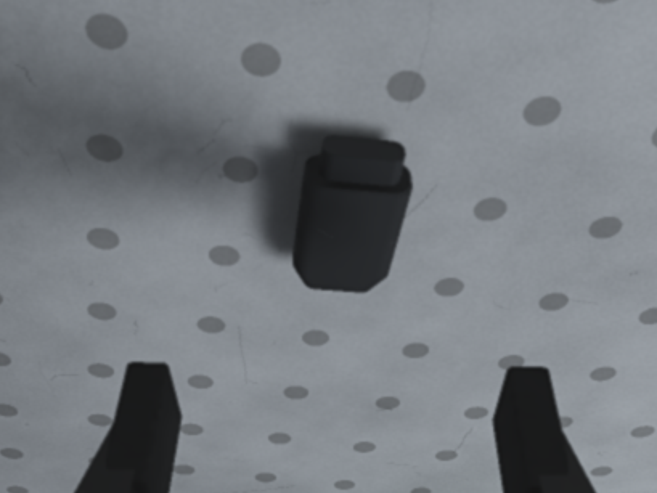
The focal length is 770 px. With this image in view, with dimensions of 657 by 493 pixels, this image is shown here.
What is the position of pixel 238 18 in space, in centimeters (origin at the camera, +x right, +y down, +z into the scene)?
(-1.6, -4.1, 13.7)

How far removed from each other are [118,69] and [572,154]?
0.308ft

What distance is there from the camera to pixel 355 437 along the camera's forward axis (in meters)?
0.251

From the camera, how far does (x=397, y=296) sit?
0.644 ft

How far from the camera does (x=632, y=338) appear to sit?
21.1 cm

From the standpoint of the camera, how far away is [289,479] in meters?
0.272

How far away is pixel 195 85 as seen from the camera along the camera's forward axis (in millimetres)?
148

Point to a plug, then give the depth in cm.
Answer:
(350, 214), 15.8 cm

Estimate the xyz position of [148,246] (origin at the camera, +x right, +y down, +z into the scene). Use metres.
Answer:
(-0.043, 0.000, 0.182)

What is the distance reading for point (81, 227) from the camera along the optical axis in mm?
177

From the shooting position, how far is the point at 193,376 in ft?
0.733

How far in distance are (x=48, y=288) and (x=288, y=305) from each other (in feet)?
0.198

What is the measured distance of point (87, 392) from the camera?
229mm
